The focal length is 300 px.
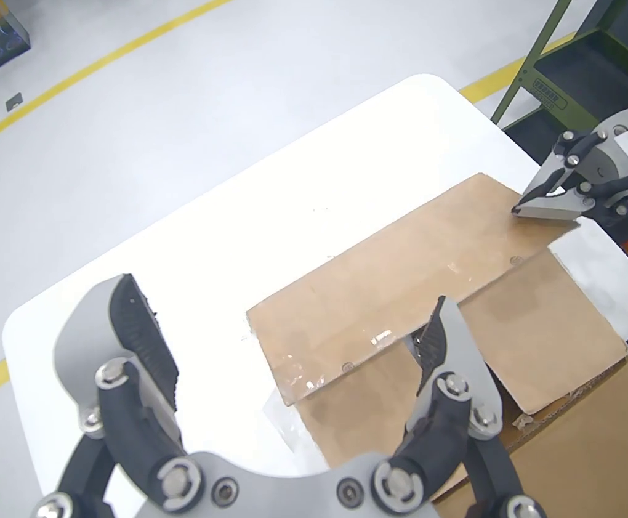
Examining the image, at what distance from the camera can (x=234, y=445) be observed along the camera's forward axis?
395mm

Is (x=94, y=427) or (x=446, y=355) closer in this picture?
(x=94, y=427)

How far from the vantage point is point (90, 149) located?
1427mm

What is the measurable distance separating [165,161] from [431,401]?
157.6 centimetres

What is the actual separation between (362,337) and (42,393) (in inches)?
21.72

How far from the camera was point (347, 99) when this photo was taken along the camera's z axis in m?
1.472

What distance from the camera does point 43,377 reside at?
434 millimetres

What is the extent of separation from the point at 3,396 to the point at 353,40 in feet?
7.690

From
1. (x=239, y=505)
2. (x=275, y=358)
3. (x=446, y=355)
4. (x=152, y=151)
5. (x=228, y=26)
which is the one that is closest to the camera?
(x=239, y=505)

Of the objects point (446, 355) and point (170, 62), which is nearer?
point (446, 355)

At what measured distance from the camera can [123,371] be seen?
0.240 feet

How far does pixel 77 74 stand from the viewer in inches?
65.26

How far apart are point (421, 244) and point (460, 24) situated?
194.5cm

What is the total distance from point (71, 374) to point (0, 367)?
5.319ft

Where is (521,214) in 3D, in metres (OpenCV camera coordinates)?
(0.180, -0.038, 0.267)

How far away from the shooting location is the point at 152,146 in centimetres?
141.4

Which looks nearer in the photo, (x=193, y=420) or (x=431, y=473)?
(x=431, y=473)

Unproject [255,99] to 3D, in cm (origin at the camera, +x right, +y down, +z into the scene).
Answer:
(-29.3, -79.4, 149.6)

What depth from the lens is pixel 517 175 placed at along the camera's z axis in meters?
0.541

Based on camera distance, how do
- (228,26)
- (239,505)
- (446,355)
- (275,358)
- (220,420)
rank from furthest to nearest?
1. (228,26)
2. (220,420)
3. (275,358)
4. (446,355)
5. (239,505)

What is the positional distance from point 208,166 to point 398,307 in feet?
4.299

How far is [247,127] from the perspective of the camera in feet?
4.694

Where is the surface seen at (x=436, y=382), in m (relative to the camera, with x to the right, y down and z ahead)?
(0.036, 0.036, 0.084)
